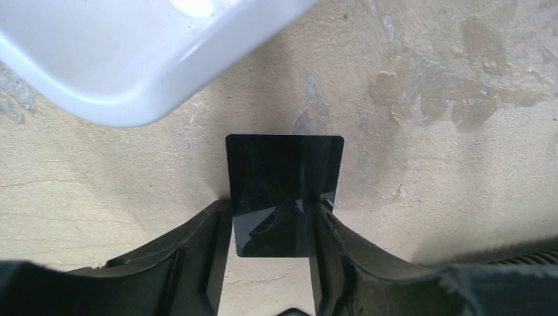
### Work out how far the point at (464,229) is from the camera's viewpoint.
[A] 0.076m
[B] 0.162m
[B] 0.162m

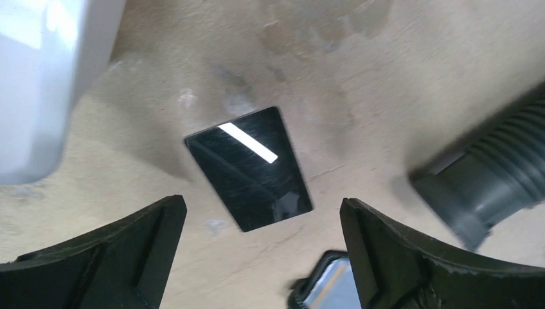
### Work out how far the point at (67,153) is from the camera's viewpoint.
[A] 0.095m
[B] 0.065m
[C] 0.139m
[C] 0.139m

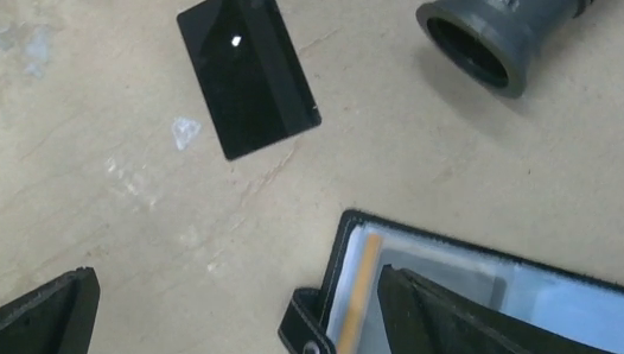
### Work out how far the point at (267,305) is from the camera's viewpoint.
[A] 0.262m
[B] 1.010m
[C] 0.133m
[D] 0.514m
[A] 0.262m

